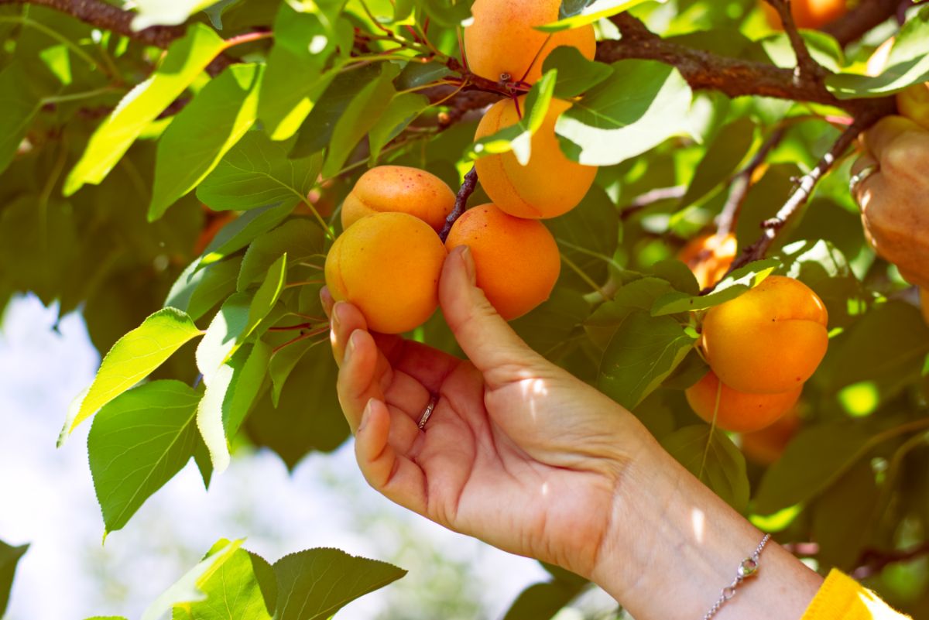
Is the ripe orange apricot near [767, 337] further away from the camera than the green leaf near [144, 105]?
yes
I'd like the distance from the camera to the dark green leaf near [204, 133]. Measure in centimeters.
49.8
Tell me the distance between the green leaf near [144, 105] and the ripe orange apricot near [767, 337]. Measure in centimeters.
27.8
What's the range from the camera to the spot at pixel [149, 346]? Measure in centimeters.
59.6
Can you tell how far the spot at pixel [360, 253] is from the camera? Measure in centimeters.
56.1
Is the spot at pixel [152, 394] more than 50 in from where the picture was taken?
no
